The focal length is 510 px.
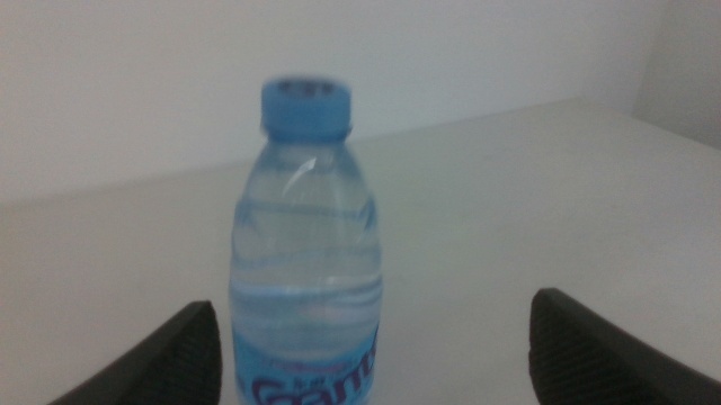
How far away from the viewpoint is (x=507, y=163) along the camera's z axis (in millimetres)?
566

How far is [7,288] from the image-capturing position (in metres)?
0.343

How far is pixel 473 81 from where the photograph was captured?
58.5 centimetres

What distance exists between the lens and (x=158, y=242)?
15.80 inches

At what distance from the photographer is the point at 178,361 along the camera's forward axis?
0.095 m

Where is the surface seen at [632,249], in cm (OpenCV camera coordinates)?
(22.2, 3.8, 41.9)

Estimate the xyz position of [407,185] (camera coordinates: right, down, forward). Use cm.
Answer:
(4.7, -1.7, 50.9)

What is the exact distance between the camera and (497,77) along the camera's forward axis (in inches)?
23.65

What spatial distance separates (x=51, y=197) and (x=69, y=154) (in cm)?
4.0

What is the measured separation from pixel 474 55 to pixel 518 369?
37.8 cm

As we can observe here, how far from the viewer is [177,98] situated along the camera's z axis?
427mm

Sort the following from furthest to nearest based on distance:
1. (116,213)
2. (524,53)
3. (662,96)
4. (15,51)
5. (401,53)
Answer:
1. (662,96)
2. (524,53)
3. (401,53)
4. (116,213)
5. (15,51)

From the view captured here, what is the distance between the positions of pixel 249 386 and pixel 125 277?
0.178 meters

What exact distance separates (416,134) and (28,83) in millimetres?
399

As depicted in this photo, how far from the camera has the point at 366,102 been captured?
523 mm

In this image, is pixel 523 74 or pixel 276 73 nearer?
pixel 276 73

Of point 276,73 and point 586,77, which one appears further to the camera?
point 586,77
